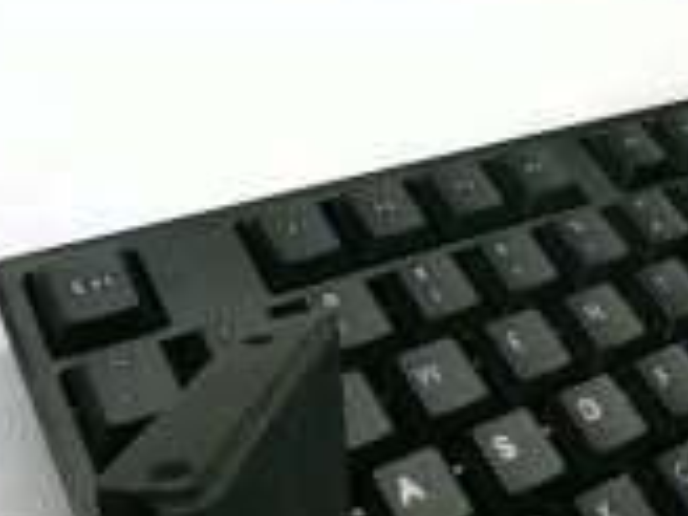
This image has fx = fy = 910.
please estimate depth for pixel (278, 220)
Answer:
0.186 metres.
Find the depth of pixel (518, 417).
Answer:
0.160 metres.
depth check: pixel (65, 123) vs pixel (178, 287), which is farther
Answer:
Pixel (65, 123).
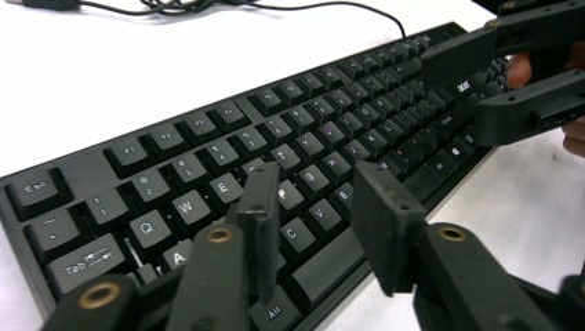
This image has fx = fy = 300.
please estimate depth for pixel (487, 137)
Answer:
0.139 metres.
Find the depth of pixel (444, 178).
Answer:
0.191 metres.
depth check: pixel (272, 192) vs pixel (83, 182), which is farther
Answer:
Pixel (83, 182).
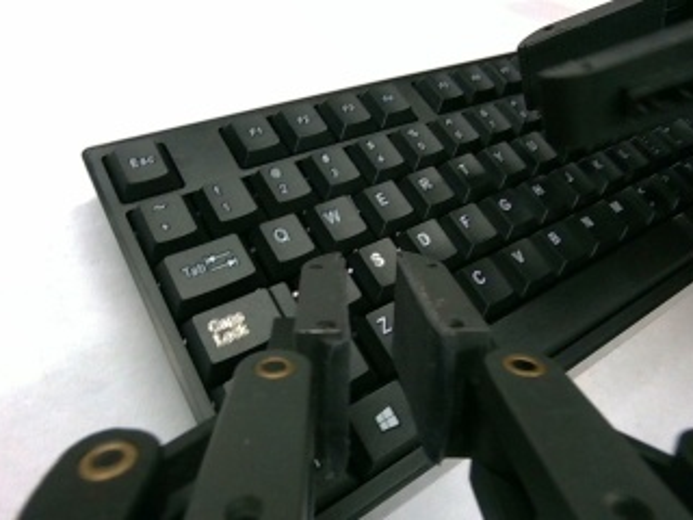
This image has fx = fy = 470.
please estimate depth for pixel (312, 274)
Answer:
0.088 metres.
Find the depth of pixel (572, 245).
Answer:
0.168 metres.
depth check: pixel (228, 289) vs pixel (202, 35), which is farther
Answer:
Pixel (202, 35).
